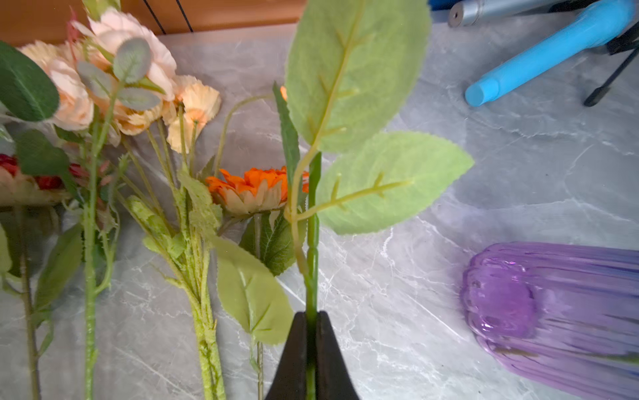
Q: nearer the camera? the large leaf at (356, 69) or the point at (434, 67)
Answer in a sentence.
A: It looks like the large leaf at (356, 69) is nearer.
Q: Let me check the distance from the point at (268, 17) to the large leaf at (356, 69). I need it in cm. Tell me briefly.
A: Roughly 31.8 centimetres in a straight line.
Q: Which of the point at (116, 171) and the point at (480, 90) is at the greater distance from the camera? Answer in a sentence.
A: The farther one is the point at (480, 90).
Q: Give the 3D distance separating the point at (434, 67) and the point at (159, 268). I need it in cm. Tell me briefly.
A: Approximately 38.6 centimetres.
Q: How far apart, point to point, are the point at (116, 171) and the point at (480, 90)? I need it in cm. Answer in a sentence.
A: It's about 39.0 centimetres.
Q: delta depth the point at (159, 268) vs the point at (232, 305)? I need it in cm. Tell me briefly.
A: by 4.5 centimetres
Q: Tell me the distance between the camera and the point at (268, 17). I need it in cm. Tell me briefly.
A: Roughly 30.5 centimetres.
